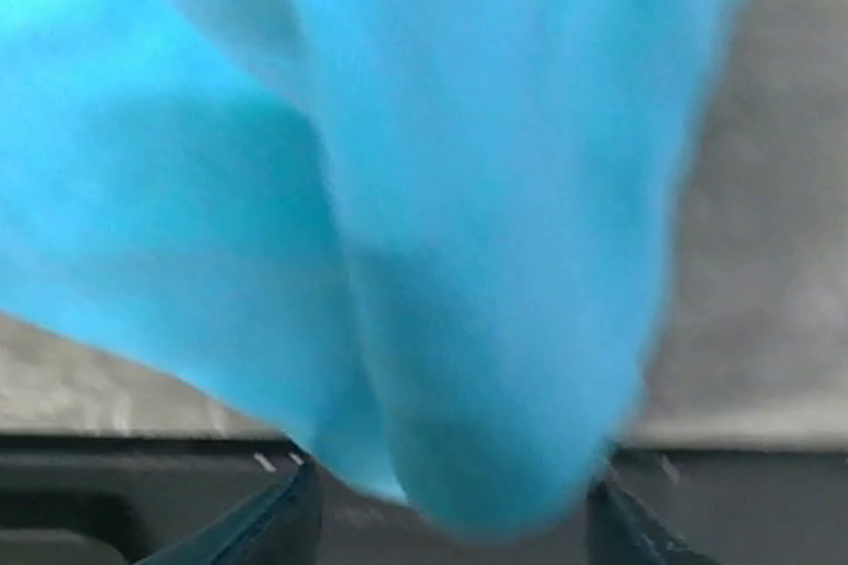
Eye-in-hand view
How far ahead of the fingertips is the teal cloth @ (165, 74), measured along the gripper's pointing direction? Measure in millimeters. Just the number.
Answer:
17
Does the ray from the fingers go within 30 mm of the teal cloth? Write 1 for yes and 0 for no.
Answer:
0
